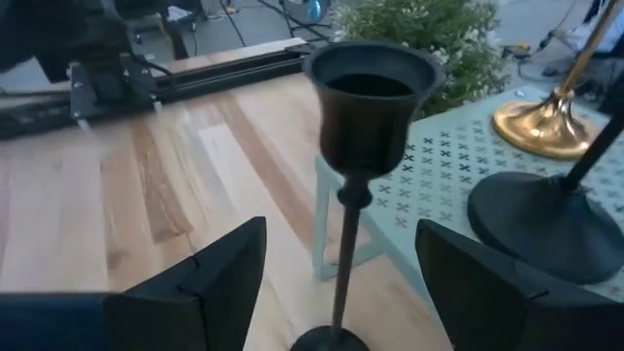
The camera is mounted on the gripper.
How far do the arm's fingertips sit from the tall gold holder at pixel <540, 127>? Use inches. A rough figure will do. Use a full sentence. -> The distance from the fingertips to the tall gold holder at pixel <540, 127> is 7 inches.
State the distance between the gripper fingertips and the black holder at pixel <536, 218>. Use inches. A rough figure will do. Use a full sentence. -> The gap from the gripper tips to the black holder at pixel <536, 218> is around 4 inches.
